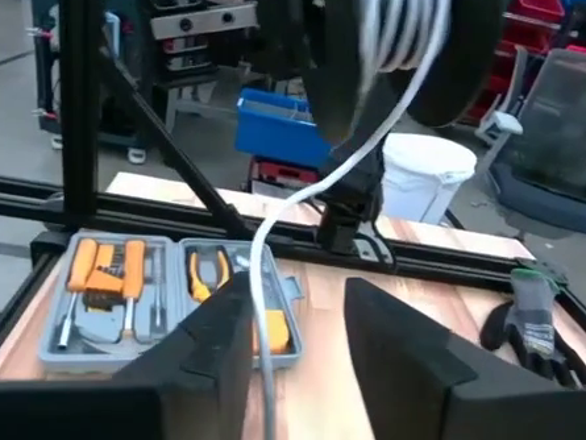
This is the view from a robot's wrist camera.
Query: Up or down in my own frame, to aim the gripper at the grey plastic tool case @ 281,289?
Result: down
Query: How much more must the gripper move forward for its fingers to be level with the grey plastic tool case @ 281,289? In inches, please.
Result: 13.5
